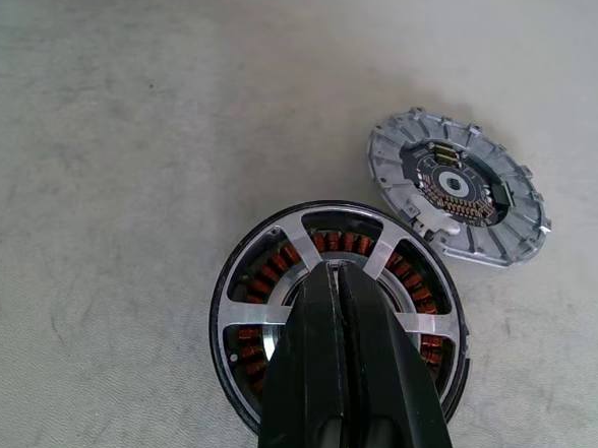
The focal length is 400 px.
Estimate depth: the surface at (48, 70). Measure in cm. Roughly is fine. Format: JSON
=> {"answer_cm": 19}
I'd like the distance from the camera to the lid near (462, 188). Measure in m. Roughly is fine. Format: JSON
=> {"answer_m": 0.19}
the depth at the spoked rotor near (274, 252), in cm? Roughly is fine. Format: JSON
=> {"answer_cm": 12}
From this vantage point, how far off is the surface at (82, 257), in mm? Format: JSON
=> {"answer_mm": 161}
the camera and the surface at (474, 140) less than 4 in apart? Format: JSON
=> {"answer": false}
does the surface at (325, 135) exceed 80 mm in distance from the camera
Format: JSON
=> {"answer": true}
